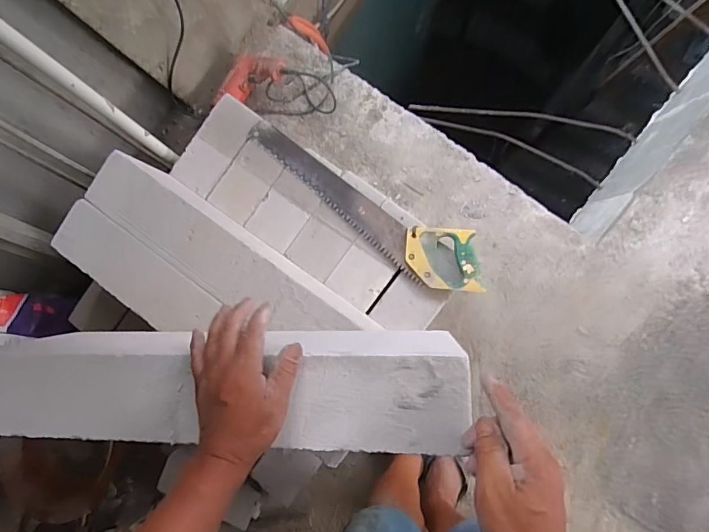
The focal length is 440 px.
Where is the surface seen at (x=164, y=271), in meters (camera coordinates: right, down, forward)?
(-0.306, 0.009, 0.687)

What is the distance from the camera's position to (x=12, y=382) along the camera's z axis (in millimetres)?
499

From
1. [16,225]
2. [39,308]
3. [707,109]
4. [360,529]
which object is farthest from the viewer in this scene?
[707,109]

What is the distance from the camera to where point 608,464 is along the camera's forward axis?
3.250 feet

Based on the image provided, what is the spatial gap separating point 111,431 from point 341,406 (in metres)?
0.271

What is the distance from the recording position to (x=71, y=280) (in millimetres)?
1080

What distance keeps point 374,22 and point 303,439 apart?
2173mm

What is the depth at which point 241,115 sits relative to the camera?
2.882 ft

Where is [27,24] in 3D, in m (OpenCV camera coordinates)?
(-0.529, -0.390, 0.668)

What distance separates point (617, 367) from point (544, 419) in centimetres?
19.0

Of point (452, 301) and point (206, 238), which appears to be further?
point (452, 301)

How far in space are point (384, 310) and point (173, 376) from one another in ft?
1.548

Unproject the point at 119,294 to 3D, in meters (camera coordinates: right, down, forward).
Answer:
(-0.387, 0.046, 0.693)

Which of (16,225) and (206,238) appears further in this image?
(16,225)

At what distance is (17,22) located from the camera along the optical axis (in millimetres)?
655

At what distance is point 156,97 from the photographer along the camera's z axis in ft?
3.391

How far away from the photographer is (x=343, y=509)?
1056mm

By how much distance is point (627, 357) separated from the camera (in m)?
1.013

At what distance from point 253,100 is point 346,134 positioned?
0.243 m

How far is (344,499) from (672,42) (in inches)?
93.06

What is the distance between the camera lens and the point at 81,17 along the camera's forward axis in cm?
68.5

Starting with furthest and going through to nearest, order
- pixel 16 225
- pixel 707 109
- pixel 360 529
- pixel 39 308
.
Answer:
pixel 707 109
pixel 39 308
pixel 16 225
pixel 360 529
